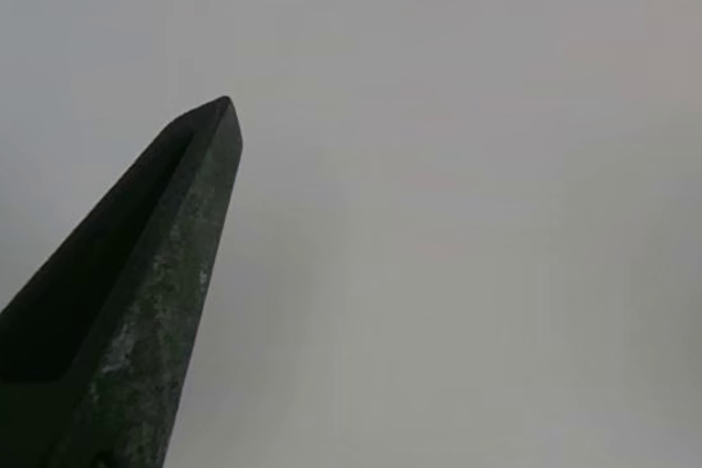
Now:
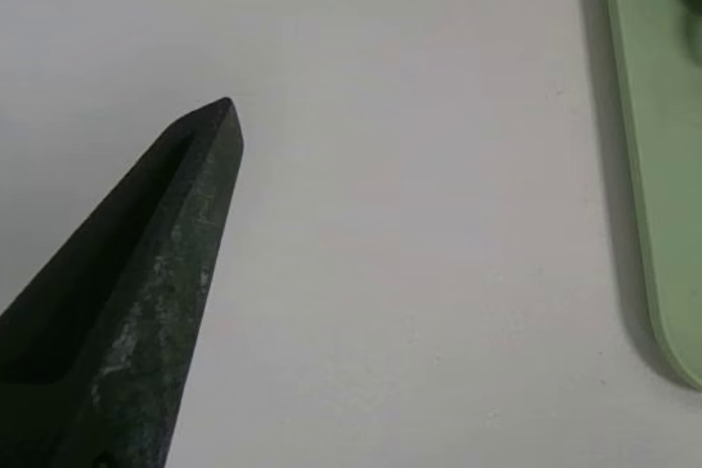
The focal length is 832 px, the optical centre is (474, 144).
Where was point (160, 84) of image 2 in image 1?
out of view
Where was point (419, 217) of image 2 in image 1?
[601, 26]
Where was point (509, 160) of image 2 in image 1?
out of view
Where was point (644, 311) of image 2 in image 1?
out of view
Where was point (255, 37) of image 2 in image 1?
out of view
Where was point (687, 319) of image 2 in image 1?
out of view
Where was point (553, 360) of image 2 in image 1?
out of view
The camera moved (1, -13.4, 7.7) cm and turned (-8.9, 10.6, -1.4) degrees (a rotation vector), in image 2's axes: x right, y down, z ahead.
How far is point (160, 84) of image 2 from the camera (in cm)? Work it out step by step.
In image 1: out of view, so can't triangulate
Estimated depth ≈ 27.2 cm
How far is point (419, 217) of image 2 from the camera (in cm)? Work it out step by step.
In image 1: (601, 26)
Lens distortion: small
Corrected for the turn = (601, 26) rotated by (8.9, -10.6, 1.4) degrees = (452, -107)
Disparity in y = -107 - 217 = -324 px
Pixels from centre = -107 - 144 = -251 px
Depth = (focal length × move down - pixels from centre × move ahead) / disparity = (832 × (-13.4) - (-251) × 7.7) / (-324) = (-11148.8 - (-1932.7)) / (-324) = -9216.1 / (-324) = 28.4 cm
